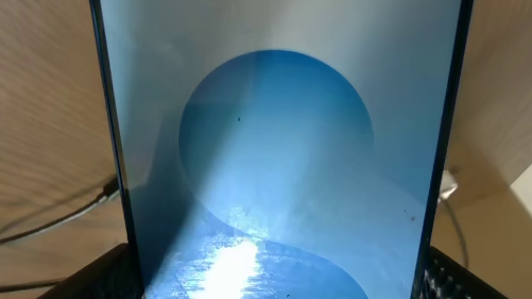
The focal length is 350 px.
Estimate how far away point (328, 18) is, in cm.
6.8
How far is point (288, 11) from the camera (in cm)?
6.8
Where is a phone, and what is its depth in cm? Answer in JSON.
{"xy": [280, 54], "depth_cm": 7.1}
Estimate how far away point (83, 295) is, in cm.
6.9
